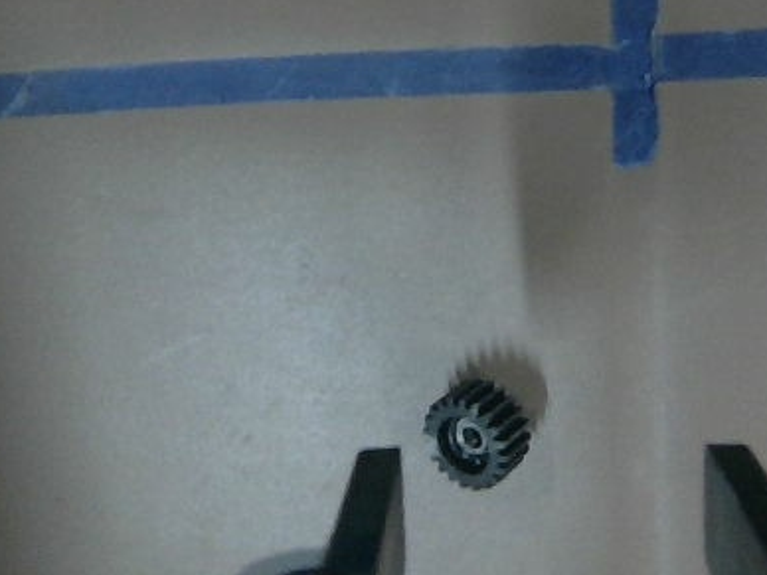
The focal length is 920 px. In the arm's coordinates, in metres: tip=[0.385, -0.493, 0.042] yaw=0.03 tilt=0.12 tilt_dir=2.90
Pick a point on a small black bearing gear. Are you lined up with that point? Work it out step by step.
Small black bearing gear: at (483, 437)
Where the gripper would land: (561, 404)
Error right in the image ≈ -0.017 m
Error up in the image ≈ -0.005 m
Image right, in the arm's axes = (cos(yaw), sin(yaw)) = (cos(0.03), sin(0.03)) = (1.000, 0.030)
Image up, in the arm's axes = (-sin(yaw), cos(yaw)) = (-0.030, 1.000)
Move = error right × image right + error up × image up = -0.017 × (1.000, 0.030) + (-0.005) × (-0.030, 1.000) = (-0.017, -0.006) m
New position = tip + move = (0.385, -0.493) + (-0.017, -0.006) = (0.368, -0.499) m
Distance to move = √((-0.017)² + (-0.006)²) = 0.018 m
Lined up (within 0.02 m)? 0.018 < 0.02, so yes
